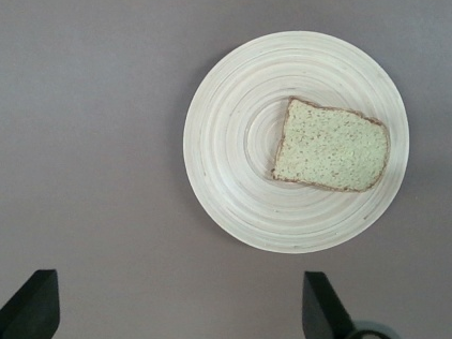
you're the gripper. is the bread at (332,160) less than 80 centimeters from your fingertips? Yes
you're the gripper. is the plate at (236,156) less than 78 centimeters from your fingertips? Yes
